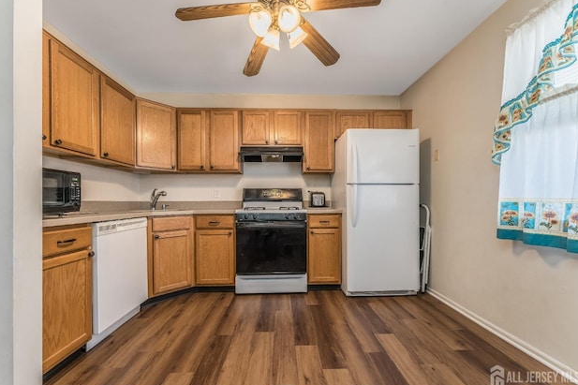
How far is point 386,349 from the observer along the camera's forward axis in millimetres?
1646

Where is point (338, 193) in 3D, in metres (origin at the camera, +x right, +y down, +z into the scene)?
(0.58, 0.01, 2.94)

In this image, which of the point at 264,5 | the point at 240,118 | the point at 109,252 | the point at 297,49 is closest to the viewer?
the point at 264,5

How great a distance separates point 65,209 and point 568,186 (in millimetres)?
3120

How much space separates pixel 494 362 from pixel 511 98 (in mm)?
1668

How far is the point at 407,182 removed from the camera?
2.58 meters

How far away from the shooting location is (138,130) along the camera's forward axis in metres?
2.69

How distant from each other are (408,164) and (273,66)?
172cm

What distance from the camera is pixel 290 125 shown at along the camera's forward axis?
3157 mm

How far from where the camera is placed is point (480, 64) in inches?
79.2

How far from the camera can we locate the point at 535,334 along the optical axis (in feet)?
5.06

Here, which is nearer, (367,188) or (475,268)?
(475,268)

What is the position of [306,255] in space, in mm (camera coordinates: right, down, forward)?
(198, 695, 2776)

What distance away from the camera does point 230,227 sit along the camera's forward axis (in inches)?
110

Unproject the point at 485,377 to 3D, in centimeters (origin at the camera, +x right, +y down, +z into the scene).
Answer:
(109, 103, 138)

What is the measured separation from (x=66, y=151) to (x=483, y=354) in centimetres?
316

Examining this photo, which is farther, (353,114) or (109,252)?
(353,114)

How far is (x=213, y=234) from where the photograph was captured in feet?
9.12

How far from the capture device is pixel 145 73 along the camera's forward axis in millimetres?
2787

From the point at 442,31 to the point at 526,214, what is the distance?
5.16 ft

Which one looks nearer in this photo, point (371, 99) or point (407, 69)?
point (407, 69)

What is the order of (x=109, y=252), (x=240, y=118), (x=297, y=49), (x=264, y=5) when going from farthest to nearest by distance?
(x=240, y=118) → (x=297, y=49) → (x=109, y=252) → (x=264, y=5)

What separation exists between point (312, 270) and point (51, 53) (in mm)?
2788
